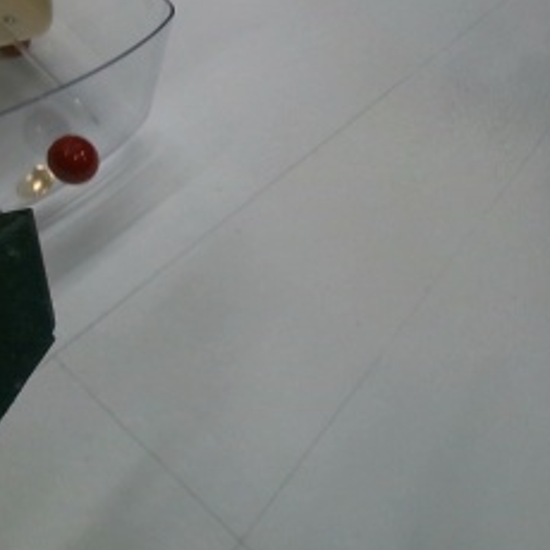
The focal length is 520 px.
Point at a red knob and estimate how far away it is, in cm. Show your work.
Position in the image: (75, 161)
Endpoints: (55, 141), (90, 176)
Size in the image = √((90 − 55)² + (176 − 141)²) = 49 px
True size ≈ 1.6 cm
Depth = focal length × true size ÷ size in the image = 520 × 1.6 ÷ 49 = 17.0 cm
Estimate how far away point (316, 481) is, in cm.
18.9
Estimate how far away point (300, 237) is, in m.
0.245
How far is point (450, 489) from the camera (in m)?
0.201
